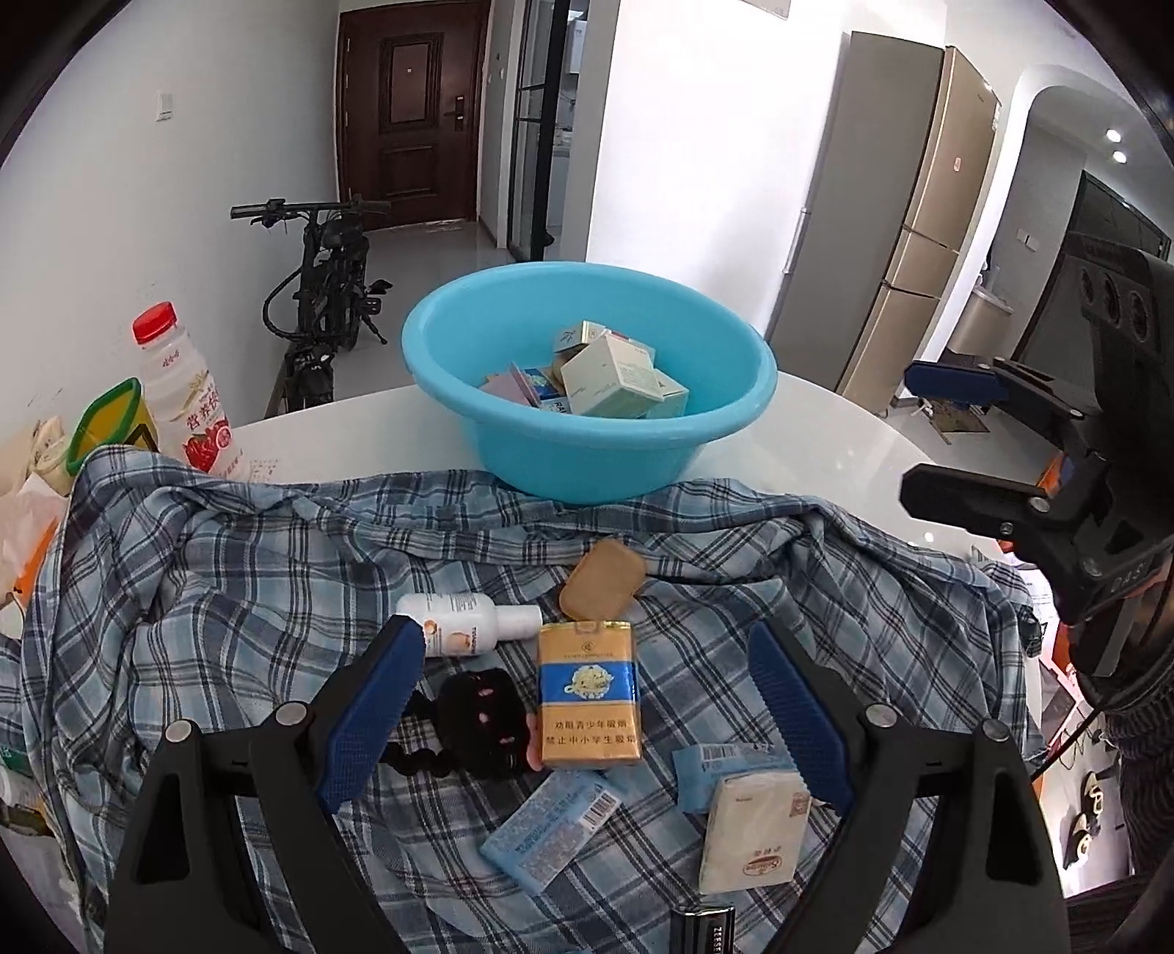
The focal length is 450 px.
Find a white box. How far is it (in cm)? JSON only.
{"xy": [609, 379], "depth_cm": 35.3}
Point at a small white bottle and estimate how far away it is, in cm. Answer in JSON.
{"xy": [462, 624], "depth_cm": 24.5}
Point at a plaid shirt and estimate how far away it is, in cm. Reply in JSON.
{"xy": [213, 577], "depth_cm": 22.6}
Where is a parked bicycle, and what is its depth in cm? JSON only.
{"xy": [332, 296], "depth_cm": 129.7}
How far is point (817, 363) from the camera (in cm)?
170.1
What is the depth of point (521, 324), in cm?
44.0
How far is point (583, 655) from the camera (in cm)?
24.3
